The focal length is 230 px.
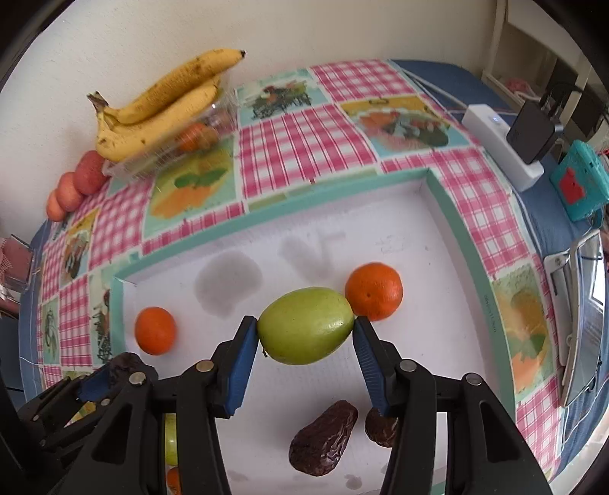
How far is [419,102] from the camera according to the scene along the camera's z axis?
22.0 cm

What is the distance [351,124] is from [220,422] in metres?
0.297

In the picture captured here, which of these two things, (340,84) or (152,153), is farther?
(340,84)

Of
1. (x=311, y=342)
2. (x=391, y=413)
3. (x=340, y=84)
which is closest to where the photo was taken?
(x=391, y=413)

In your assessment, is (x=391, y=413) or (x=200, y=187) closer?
(x=391, y=413)

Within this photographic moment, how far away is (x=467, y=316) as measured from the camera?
0.446 feet

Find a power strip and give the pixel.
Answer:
(502, 149)

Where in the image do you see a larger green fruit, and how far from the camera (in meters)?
[306,325], 0.103 meters

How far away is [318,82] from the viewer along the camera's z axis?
0.841 feet

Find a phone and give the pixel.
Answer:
(582, 312)

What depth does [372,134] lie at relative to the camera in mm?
197

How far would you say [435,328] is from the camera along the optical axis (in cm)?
13.8

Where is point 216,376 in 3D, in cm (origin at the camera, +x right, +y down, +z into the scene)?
(-3.1, 4.0, 7.1)

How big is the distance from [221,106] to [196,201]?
101 mm

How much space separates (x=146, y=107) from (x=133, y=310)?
9.12 inches

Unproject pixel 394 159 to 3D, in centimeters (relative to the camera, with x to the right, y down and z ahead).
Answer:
(8.0, -9.0, 18.1)

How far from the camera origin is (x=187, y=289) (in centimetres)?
17.8

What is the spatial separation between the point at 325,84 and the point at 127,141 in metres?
0.263

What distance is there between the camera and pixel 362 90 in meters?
0.240

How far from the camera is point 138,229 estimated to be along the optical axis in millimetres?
209
